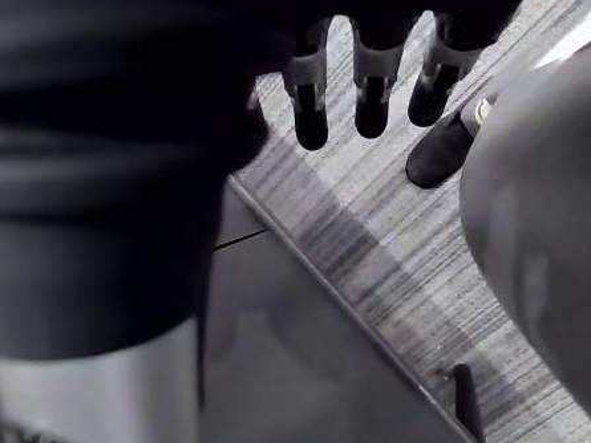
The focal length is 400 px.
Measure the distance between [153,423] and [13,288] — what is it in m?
0.033

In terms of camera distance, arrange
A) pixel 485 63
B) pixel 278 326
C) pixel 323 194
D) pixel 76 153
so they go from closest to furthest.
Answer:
1. pixel 76 153
2. pixel 278 326
3. pixel 485 63
4. pixel 323 194

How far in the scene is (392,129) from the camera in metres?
0.581

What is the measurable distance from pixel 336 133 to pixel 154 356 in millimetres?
576

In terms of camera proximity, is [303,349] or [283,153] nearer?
[303,349]

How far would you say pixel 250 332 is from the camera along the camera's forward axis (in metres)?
0.273

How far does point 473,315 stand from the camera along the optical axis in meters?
0.584

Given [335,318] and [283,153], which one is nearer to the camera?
[335,318]

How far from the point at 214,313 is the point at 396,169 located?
40.7cm

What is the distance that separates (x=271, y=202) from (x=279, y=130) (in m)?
0.117

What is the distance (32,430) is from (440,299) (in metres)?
0.599

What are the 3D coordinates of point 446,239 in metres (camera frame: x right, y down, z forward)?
(0.225, 0.026, 0.580)

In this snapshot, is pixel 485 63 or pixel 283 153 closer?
pixel 485 63

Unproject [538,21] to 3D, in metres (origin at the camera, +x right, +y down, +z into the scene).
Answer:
(0.318, -0.262, 0.498)

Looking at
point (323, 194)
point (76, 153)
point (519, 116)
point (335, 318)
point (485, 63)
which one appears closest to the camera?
point (76, 153)

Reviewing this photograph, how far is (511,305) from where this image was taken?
13.9 cm

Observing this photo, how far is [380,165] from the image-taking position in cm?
59.6

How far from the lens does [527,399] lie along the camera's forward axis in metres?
0.578

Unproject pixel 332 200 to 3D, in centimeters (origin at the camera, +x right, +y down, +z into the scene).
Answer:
(5.9, -3.3, 63.2)

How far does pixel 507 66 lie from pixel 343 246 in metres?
0.347

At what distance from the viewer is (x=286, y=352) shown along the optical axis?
0.284 meters

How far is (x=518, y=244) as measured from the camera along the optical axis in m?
0.128

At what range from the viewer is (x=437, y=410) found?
373 millimetres
